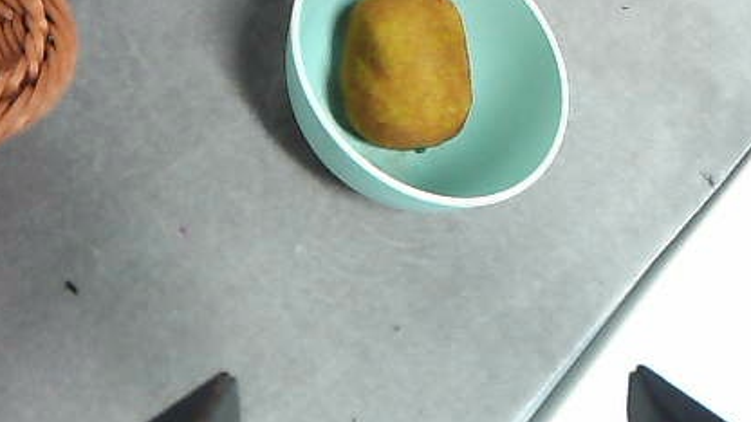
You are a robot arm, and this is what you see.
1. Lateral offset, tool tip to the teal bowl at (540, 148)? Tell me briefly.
Probably 1.7 inches to the right.
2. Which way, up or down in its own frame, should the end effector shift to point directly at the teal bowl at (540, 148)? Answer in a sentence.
The gripper should go down.
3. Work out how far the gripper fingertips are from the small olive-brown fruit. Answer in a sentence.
Distance is 8.5 inches.
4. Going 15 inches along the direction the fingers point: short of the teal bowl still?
No
